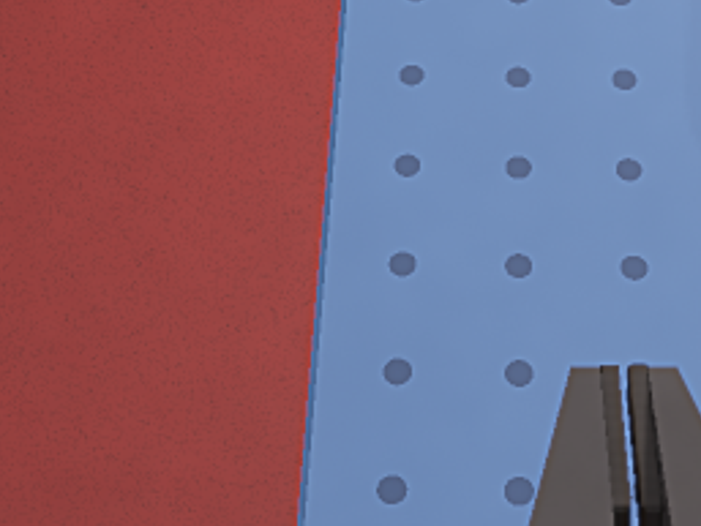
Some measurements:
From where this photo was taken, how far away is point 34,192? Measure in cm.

about 131.2 cm

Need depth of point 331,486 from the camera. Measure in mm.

about 331 mm

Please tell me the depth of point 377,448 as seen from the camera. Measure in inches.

about 13.2 in

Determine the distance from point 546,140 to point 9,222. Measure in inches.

about 39.2 in

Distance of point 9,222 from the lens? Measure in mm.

about 1298 mm

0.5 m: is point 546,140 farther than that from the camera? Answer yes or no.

no

